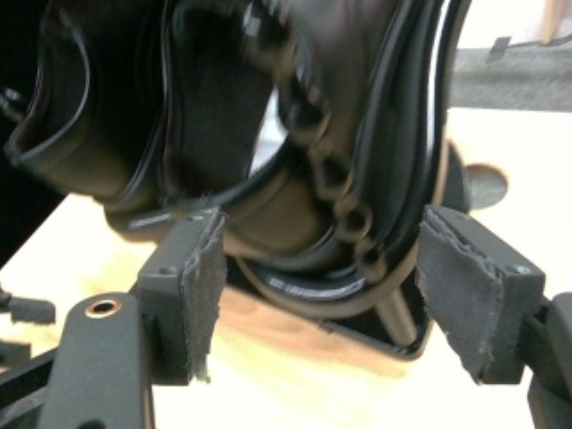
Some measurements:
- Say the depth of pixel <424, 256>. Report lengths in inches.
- 3.8 in.
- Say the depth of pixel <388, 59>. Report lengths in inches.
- 7.3 in.
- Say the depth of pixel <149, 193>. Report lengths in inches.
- 10.8 in.
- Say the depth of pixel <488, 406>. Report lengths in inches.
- 8.8 in.
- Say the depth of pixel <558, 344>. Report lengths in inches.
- 2.4 in.
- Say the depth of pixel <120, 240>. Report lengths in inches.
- 18.7 in.
